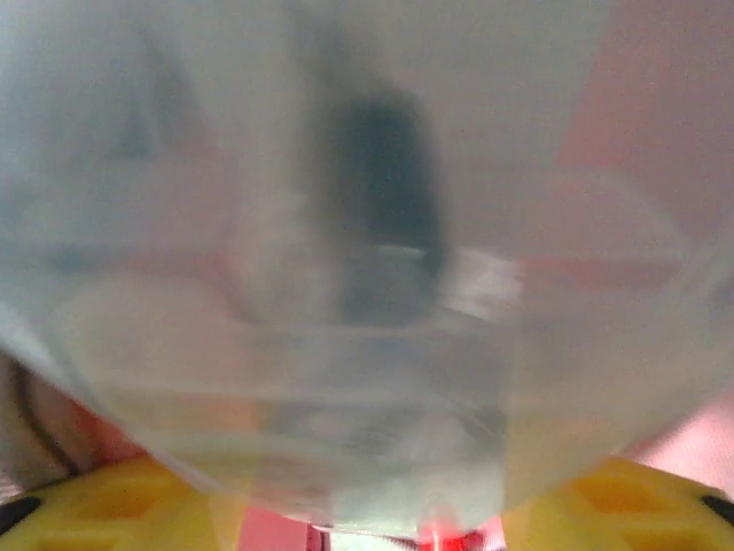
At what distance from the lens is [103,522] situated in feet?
0.193

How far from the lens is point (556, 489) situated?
0.067 metres

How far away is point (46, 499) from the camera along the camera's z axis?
6.3 cm

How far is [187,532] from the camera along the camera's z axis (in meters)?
0.063

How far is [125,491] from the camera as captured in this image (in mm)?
70

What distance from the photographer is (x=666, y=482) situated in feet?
0.223

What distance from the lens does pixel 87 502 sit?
6.4cm

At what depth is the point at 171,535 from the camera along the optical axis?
5.9 cm

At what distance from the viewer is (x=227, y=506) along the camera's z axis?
0.080m
